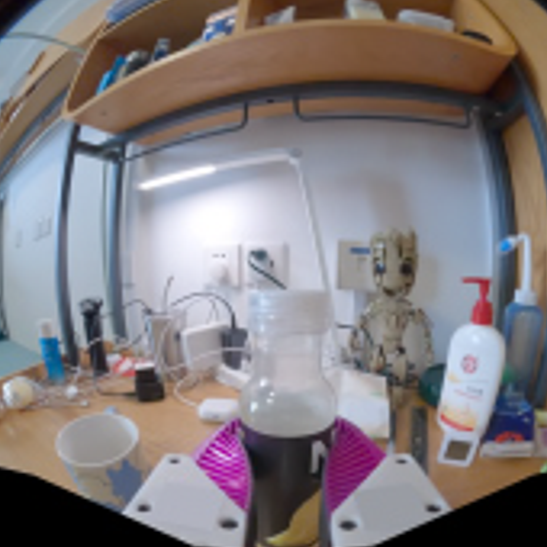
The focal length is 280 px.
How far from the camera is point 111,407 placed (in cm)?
35.7

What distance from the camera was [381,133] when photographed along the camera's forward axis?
475 millimetres

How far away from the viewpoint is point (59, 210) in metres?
0.449

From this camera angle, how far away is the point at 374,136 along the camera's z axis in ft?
1.572

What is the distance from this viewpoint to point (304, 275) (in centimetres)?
53.5

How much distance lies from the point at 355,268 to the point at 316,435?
0.394 m

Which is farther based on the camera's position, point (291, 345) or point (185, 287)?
point (185, 287)

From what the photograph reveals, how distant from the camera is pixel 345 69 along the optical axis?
34.3 cm

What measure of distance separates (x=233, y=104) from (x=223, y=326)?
15.81 inches

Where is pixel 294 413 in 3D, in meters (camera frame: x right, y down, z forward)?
(0.008, 0.052, 0.096)

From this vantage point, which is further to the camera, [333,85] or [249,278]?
[249,278]

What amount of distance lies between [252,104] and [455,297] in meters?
0.511

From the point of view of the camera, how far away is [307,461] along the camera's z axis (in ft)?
0.307

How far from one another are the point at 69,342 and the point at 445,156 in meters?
0.861

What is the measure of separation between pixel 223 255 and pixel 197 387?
0.268 m

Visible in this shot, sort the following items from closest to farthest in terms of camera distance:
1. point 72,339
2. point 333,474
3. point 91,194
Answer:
point 333,474 → point 72,339 → point 91,194

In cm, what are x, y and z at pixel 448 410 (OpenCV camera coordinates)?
(21.7, 16.4, 26.7)

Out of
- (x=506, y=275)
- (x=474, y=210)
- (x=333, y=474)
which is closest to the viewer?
(x=333, y=474)

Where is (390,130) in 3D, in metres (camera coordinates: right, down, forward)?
(0.226, -0.290, 0.468)

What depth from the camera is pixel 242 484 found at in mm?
74

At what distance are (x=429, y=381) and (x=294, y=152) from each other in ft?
1.442

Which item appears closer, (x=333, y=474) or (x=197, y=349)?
(x=333, y=474)

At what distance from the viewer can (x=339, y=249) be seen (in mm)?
470
